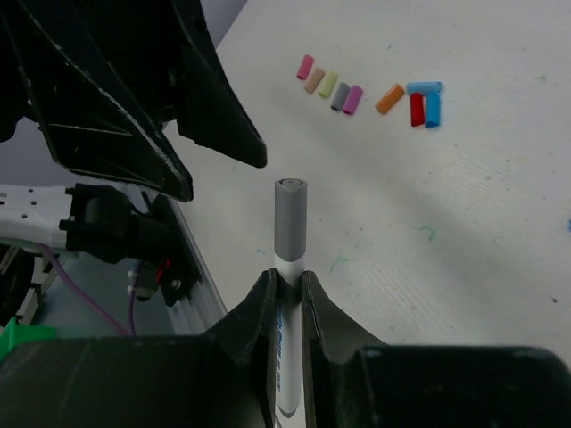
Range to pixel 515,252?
25 centimetres
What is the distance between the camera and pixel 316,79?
44 centimetres
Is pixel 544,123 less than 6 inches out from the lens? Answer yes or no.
No
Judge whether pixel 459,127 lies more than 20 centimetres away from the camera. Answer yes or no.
Yes
